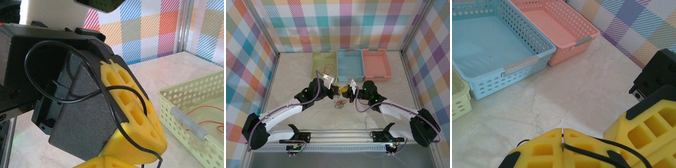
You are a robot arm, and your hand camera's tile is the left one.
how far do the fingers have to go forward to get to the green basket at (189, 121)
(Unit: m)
0.172 metres
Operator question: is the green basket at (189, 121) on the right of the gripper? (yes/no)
yes
